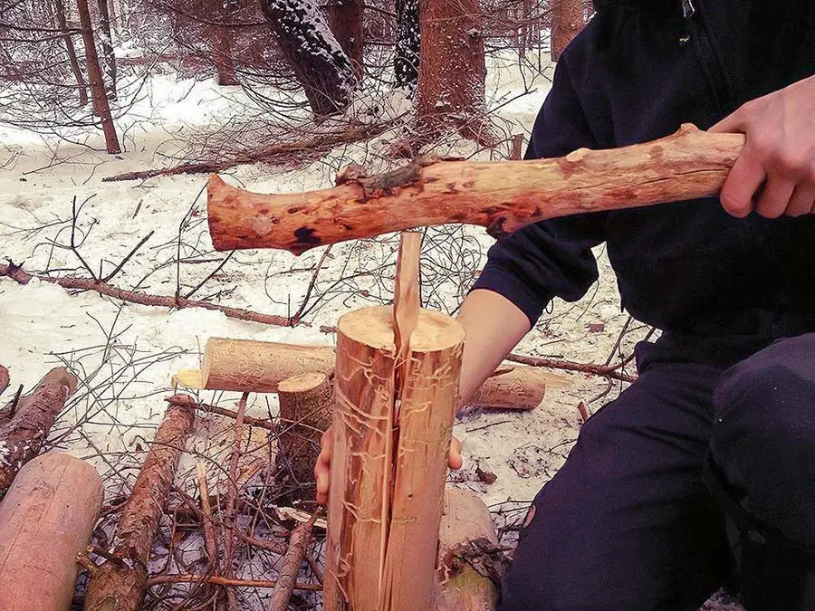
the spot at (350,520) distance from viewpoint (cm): 83.1
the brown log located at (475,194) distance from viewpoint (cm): 77.2
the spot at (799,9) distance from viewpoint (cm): 90.1
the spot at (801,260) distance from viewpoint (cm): 91.6
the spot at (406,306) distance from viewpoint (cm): 80.0
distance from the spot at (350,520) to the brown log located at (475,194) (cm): 28.2
